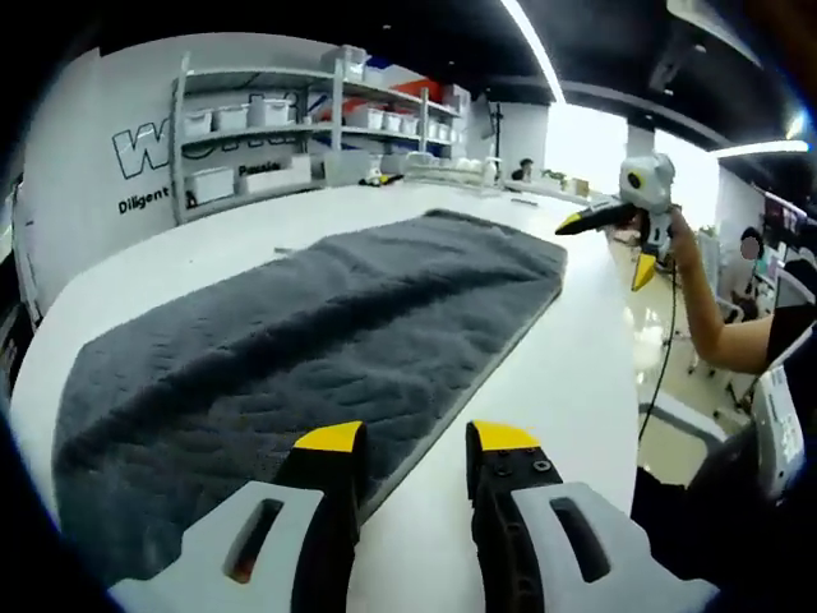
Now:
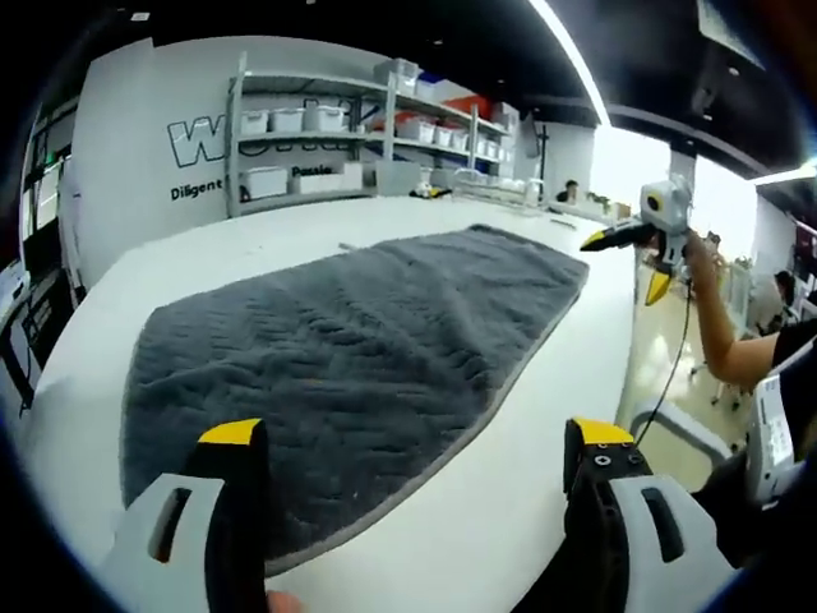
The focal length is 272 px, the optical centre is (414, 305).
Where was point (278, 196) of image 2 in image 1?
[225, 197]
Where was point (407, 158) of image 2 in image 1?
[356, 147]
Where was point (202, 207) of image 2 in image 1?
[150, 218]
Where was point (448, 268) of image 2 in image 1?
[404, 268]
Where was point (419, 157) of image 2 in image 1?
[368, 145]
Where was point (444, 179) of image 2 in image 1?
[395, 165]
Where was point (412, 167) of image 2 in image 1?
[362, 156]
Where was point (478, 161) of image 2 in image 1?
[429, 145]
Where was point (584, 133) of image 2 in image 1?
[537, 111]
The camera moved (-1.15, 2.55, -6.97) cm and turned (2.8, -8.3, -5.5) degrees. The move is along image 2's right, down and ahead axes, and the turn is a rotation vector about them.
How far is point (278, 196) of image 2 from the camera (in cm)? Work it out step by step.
In image 1: (225, 197)
Lens distortion: too large to triangulate
Estimated depth ≈ 201.3 cm
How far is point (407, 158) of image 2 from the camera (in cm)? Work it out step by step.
In image 1: (356, 147)
Lens distortion: too large to triangulate
Estimated depth ≈ 325.3 cm
